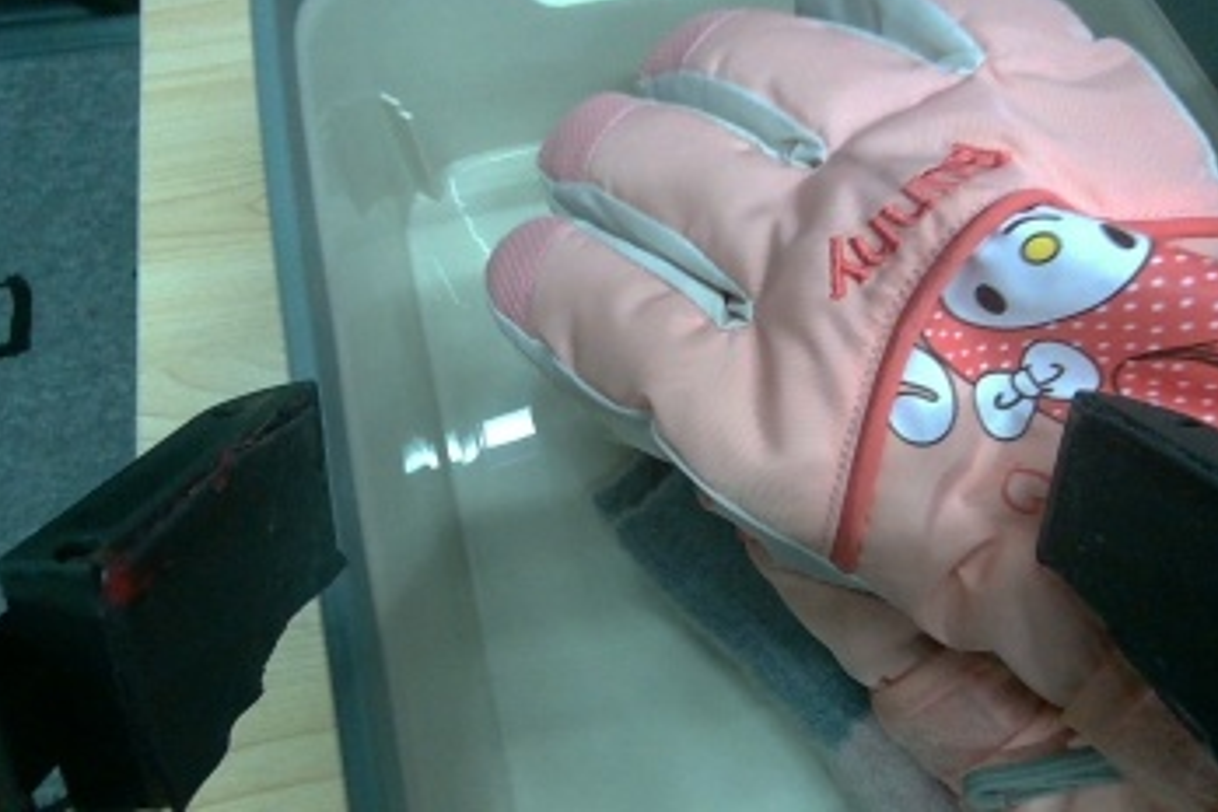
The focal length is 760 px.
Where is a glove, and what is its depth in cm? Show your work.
Location: (901, 232)
Opposite edges: (824, 584), (1143, 65)
Span in the image = √((1143 − 824)² + (584 − 65)²) = 609 px
True span ≈ 9.2 cm
Depth = focal length × true span / span in the image = 760 × 9.2 / 609 = 11.5 cm
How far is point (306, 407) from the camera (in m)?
0.085
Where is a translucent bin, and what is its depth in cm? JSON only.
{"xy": [537, 694], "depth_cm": 18.1}
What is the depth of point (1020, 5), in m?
0.124
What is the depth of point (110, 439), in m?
0.919
